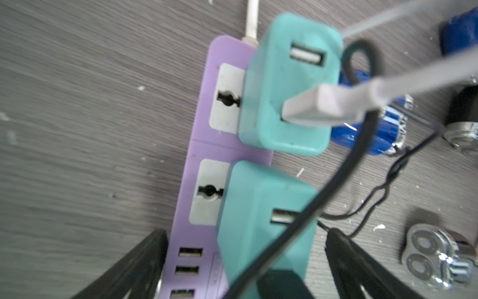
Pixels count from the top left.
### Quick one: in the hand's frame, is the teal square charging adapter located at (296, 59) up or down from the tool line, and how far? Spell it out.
nine centimetres up

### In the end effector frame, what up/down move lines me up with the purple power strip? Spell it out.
five centimetres up

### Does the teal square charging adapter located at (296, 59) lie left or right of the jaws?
right

